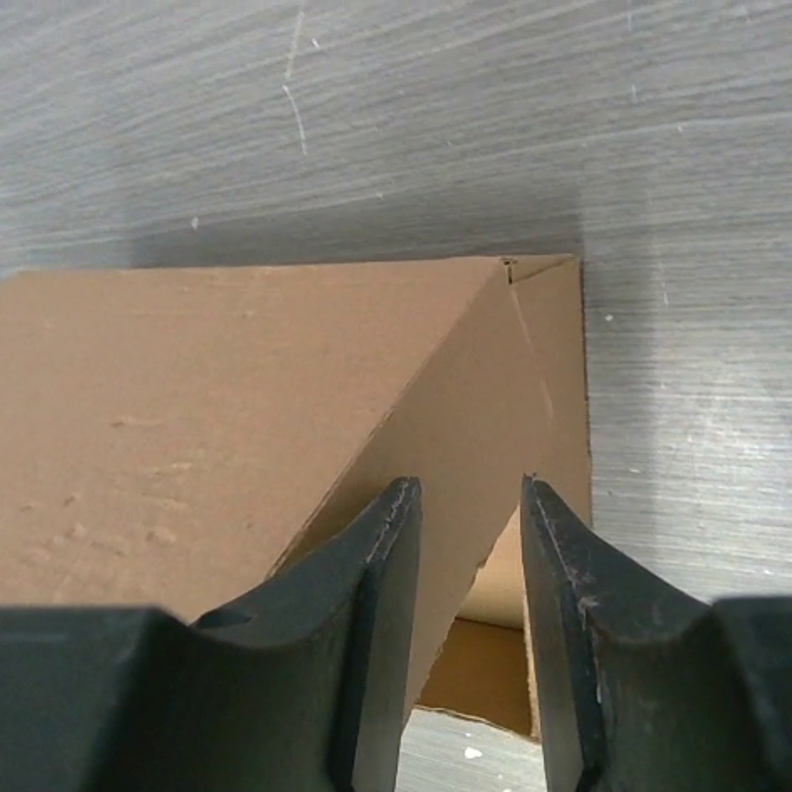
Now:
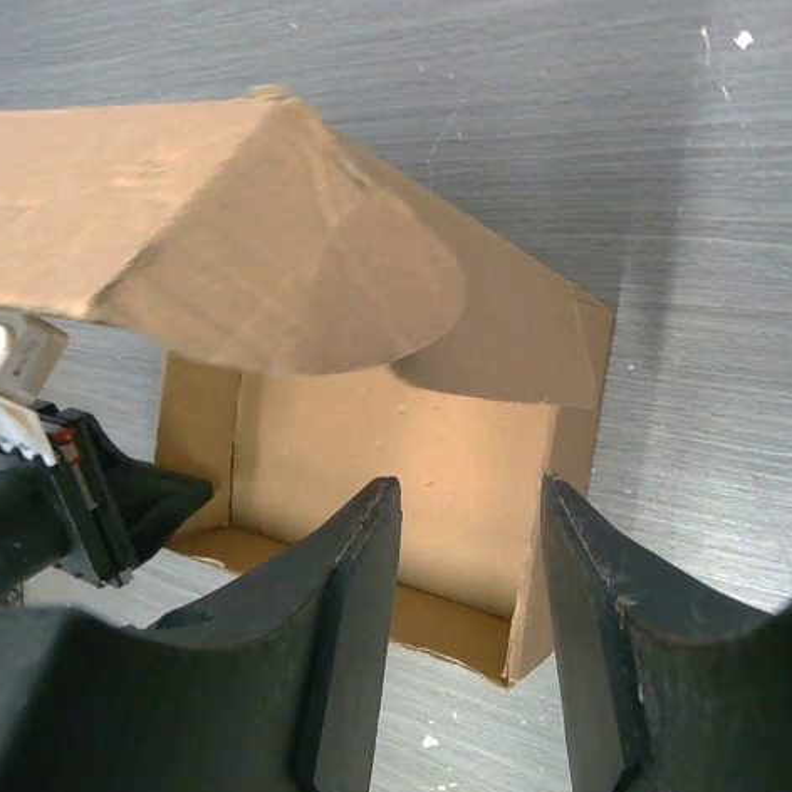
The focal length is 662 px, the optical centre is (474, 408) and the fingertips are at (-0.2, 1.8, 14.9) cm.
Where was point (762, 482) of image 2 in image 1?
out of view
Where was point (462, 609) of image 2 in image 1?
[494, 632]
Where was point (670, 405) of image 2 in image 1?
[667, 358]
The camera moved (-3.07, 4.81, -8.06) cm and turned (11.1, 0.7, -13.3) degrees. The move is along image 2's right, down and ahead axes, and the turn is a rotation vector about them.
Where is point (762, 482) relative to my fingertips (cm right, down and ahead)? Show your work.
Match in image 1: out of view, so can't triangulate
Estimated depth ≈ 31.3 cm
Right of the camera ≈ 13.8 cm
Down from the camera ≈ 3.5 cm
Offset = (right, down, depth) − fingertips = (13.8, 3.5, 31.3) − (-0.2, 1.8, 14.9) = (14.0, 1.7, 16.4) cm
If I closed now, would that point be between the fingertips? no
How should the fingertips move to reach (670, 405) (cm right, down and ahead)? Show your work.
Match in image 1: (667, 358)
Lens distortion: small
Without the rotation = (667, 358) rotated by (-11.1, -0.7, 13.3) degrees = (652, 531)
Parallax in y = 531 − 405 = 126 px
Pixels from centre = 531 − 408 = 123 px
Depth = (focal length × move down − pixels from centre × move ahead) ÷ parallax = (662 × 4.81 − 123 × (-8.06)) ÷ 126 = (3184.22 − (-991.38)) ÷ 126 = 4175.6 ÷ 126 = 33.1 cm
Right of the camera = (x − centre x) × depth ÷ focal length = (670 − 474) × 33.1 ÷ 662 = 9.8 cm
Down from the camera = (y − centre y) × depth ÷ focal length = (405 − 408) × 33.1 ÷ 662 = -0.2 cm
Offset = (right, down, depth) − fingertips = (9.8, -0.2, 33.1) − (-0.2, 1.8, 14.9) = (10.0, -2.0, 18.2) cm
If I closed now, would that point be between the fingertips? no
